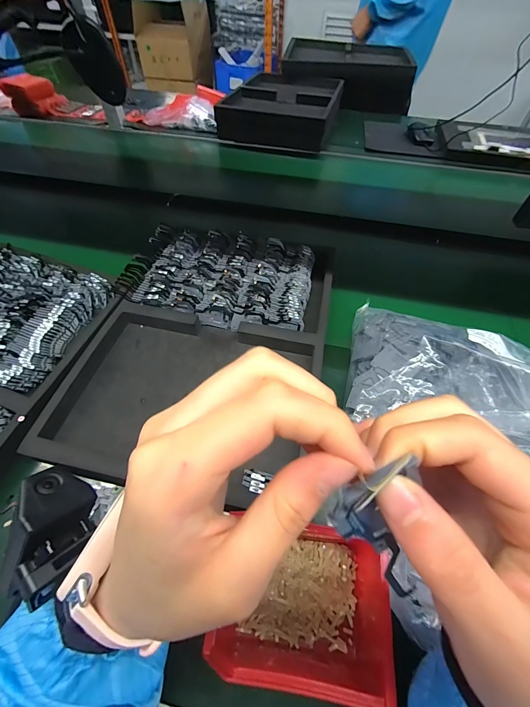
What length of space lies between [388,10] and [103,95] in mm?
1069

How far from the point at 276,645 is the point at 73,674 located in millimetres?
179

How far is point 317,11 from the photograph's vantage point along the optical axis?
6.243 ft

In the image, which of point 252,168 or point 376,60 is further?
point 376,60

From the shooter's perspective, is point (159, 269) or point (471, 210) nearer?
point (159, 269)

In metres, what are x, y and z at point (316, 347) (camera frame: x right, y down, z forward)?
(0.066, -0.008, 0.388)

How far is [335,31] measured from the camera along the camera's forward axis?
194.3 centimetres

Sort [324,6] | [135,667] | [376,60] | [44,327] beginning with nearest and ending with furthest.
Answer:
[135,667]
[44,327]
[376,60]
[324,6]

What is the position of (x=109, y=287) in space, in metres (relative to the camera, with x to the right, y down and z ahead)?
(-0.233, -0.099, 0.451)

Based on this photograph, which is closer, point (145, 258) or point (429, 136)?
point (145, 258)

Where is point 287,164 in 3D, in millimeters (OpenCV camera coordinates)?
(66, -544, 864)

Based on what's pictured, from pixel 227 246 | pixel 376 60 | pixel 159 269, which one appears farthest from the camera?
pixel 376 60

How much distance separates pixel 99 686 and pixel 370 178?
104.1cm

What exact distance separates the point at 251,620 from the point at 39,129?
138.4cm

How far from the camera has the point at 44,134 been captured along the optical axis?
0.973 metres

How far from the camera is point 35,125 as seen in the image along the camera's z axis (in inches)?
37.72

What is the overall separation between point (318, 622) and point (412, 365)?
265mm

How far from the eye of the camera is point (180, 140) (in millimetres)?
888

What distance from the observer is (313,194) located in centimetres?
92.5

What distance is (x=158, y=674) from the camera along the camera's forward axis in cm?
18.0

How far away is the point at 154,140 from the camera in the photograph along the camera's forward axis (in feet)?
2.928

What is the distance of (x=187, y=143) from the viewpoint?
88.7 cm

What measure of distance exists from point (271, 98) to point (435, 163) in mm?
524
